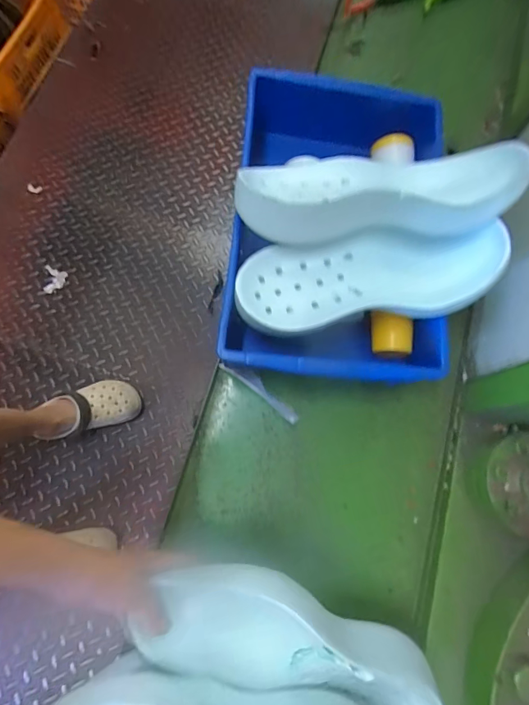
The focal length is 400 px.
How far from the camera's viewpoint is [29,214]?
1079 mm

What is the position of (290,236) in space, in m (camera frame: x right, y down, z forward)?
(0.030, -0.137, 0.465)

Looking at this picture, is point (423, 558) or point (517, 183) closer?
point (517, 183)

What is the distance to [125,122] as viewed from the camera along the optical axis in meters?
1.220

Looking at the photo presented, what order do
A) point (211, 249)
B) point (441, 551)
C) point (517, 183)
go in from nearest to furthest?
point (517, 183)
point (441, 551)
point (211, 249)

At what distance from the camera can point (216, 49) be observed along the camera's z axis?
5.233 feet

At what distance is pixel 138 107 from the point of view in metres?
1.285

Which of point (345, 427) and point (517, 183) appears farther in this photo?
point (345, 427)

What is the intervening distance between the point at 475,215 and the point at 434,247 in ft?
0.180

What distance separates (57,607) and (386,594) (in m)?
0.685

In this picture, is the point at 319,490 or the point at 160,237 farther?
the point at 160,237

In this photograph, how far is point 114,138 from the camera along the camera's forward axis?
1.202 m

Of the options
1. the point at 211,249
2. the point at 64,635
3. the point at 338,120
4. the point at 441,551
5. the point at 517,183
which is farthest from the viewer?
the point at 211,249

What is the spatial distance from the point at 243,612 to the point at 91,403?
2.069ft

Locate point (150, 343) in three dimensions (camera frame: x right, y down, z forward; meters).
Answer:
(-0.285, -0.023, 0.988)

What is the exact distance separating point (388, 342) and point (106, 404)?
2.114 ft

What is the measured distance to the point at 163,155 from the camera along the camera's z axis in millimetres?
1186

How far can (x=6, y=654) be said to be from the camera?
30.97 inches

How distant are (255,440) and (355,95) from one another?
0.572m

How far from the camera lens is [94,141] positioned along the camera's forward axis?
120.9cm

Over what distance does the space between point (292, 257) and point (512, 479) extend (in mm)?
375

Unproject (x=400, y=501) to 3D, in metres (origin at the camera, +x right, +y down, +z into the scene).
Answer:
(0.182, 0.200, 0.529)

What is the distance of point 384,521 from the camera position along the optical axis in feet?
1.717
